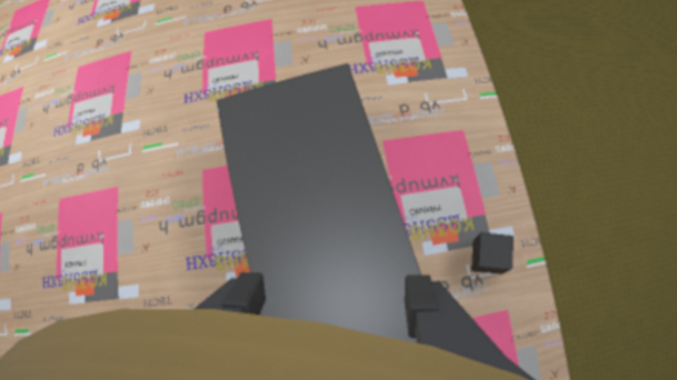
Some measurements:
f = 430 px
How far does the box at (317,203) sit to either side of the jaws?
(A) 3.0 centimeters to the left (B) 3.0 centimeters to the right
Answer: A
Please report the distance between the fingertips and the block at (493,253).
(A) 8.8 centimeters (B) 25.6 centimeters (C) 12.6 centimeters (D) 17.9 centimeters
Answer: B
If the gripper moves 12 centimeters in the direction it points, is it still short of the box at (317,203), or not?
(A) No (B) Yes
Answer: B
